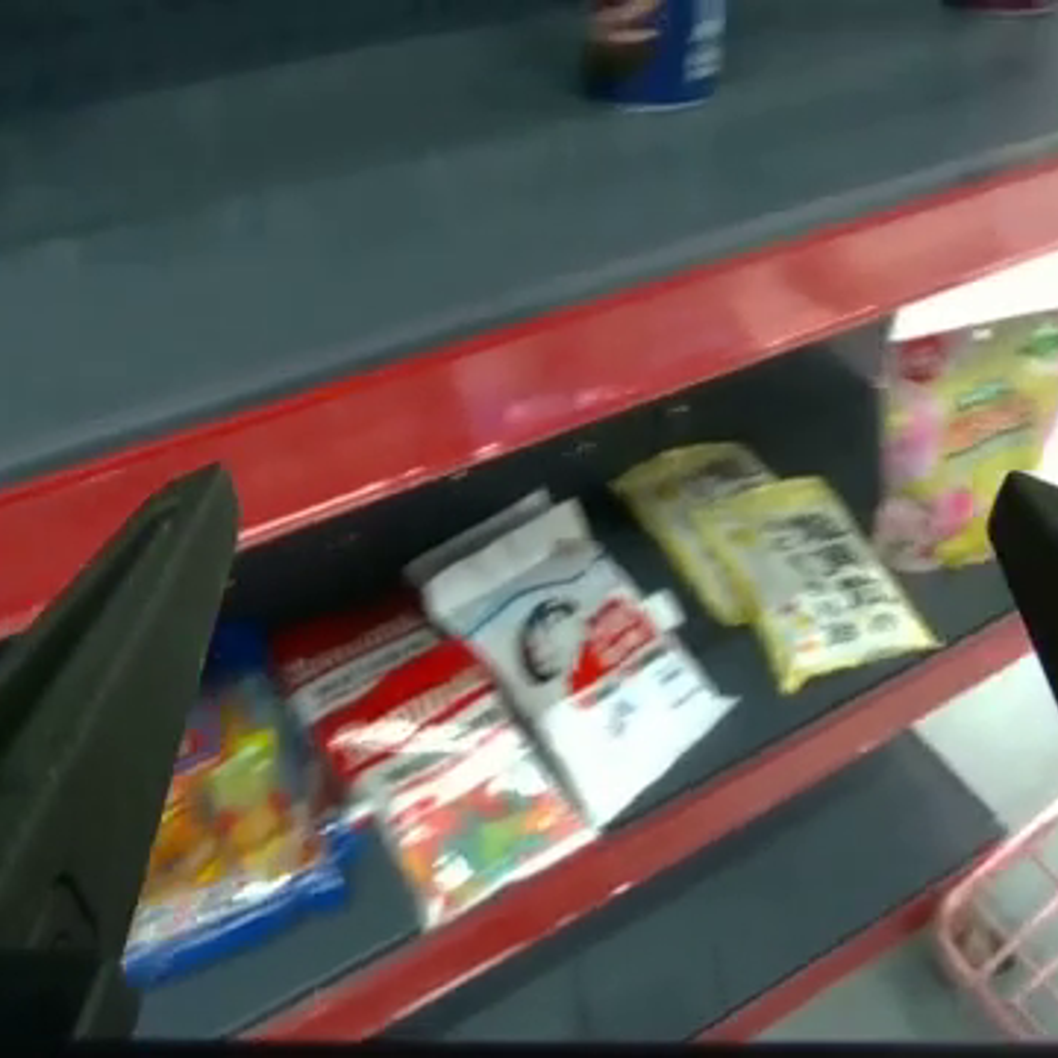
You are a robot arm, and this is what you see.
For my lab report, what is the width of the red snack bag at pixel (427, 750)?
10.7 cm.
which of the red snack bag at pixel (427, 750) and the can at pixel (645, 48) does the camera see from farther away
The red snack bag.
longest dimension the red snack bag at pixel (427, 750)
16.0 cm.
